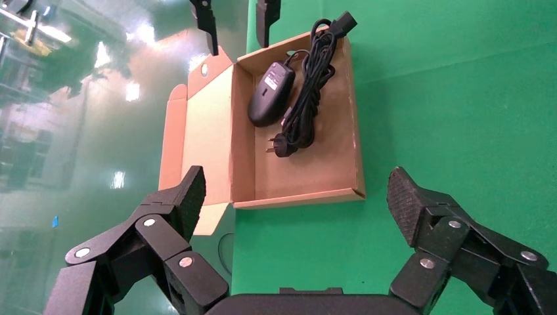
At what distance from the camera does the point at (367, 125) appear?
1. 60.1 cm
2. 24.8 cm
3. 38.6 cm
3
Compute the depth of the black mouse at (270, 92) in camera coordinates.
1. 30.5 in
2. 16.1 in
2
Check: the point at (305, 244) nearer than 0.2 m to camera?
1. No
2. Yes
1
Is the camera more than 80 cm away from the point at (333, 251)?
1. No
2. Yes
1
